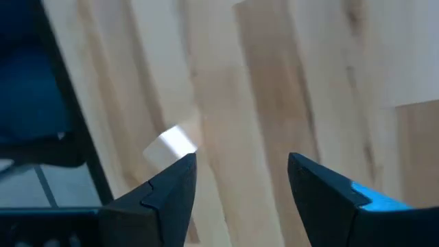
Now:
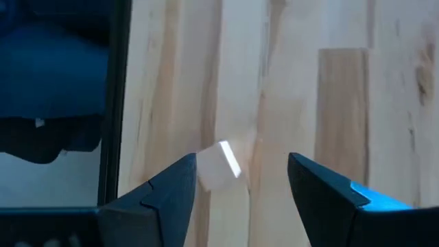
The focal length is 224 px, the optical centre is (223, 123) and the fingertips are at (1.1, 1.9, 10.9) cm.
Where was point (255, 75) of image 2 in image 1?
[181, 55]
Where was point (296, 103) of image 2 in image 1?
[228, 72]
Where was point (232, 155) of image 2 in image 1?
[187, 137]
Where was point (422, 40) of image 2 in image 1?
out of view
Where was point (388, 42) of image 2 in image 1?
out of view
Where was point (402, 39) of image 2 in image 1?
out of view
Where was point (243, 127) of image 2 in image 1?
[187, 109]
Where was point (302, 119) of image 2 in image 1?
[237, 87]
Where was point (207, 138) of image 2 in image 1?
[159, 126]
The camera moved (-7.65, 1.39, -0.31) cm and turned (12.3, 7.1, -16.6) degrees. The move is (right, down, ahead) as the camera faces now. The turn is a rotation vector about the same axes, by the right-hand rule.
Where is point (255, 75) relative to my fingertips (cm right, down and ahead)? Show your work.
In image 1: (181, 55)
Lens distortion: small
Without the rotation = (181, 55) rotated by (-12.3, -7.1, 16.6) degrees = (169, 91)
Parallax in x = 169 - 255 = -86 px
Pixels from centre = 169 - 223 = -54 px
Depth = (focal length * move right - pixels from centre * move ahead) / parallax = (224 * (-7.65) - (-54) * (-0.31)) / (-86) = (-1713.6 - 16.74) / (-86) = -1730.34 / (-86) = 20.1 cm
Right of the camera = (x - centre x) * depth / focal length = (255 - 223) * 20.1 / 224 = 2.9 cm
Down from the camera = (y - centre y) * depth / focal length = (75 - 123) * 20.1 / 224 = -4.3 cm
From the fingertips = (right, down, depth) - fingertips = (2.9, -4.3, 20.1) - (1.1, 1.9, 10.9) = (1.8, -6.2, 9.2) cm
Between the fingers? no
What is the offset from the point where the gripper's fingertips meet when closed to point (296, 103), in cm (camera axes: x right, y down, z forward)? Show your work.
In image 1: (228, 72)
Lens distortion: small
Without the rotation = (228, 72) rotated by (-12.3, -7.1, 16.6) degrees = (208, 120)
Parallax in x = 208 - 296 = -88 px
Pixels from centre = 208 - 223 = -15 px
Depth = (focal length * move right - pixels from centre * move ahead) / parallax = (224 * (-7.65) - (-15) * (-0.31)) / (-88) = (-1713.6 - 4.65) / (-88) = -1718.25 / (-88) = 19.5 cm
Right of the camera = (x - centre x) * depth / focal length = (296 - 223) * 19.5 / 224 = 6.4 cm
Down from the camera = (y - centre y) * depth / focal length = (103 - 123) * 19.5 / 224 = -1.7 cm
From the fingertips = (right, down, depth) - fingertips = (6.4, -1.7, 19.5) - (1.1, 1.9, 10.9) = (5.3, -3.6, 8.6) cm
Between the fingers? no
